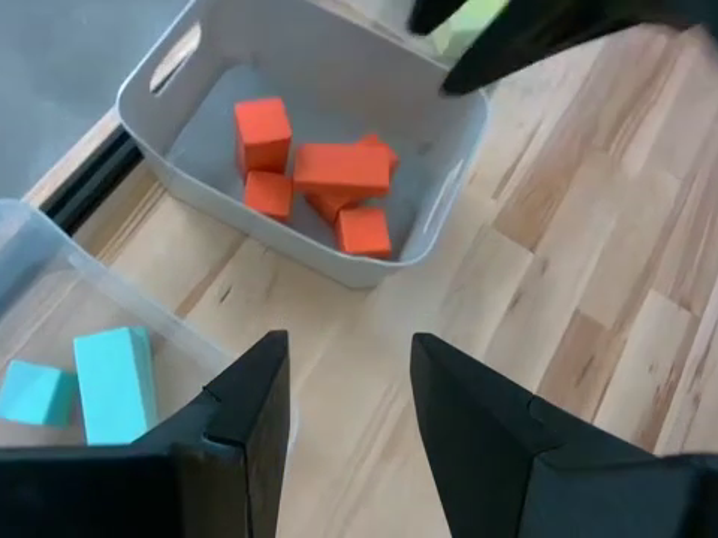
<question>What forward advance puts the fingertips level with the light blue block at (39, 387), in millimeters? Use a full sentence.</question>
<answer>Ignoring sideways offset, the light blue block at (39, 387) is ahead of the fingertips along the tool axis by 125 millimeters.</answer>
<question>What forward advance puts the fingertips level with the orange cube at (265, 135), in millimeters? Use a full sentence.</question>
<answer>Ignoring sideways offset, the orange cube at (265, 135) is ahead of the fingertips along the tool axis by 204 millimeters.</answer>
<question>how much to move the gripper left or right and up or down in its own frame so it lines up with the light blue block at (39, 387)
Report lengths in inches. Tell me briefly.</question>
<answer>It's 6.4 inches to the left and 3.6 inches down.</answer>
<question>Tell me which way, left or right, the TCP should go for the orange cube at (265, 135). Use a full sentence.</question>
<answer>In this image, the orange cube at (265, 135) sits on the gripper's left.</answer>
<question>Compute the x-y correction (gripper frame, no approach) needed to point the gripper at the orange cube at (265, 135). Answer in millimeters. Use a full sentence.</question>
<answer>Move the gripper 44 millimeters to the left and 34 millimeters up.</answer>
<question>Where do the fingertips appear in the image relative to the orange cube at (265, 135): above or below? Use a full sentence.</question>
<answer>In the image, the fingertips are below the orange cube at (265, 135).</answer>
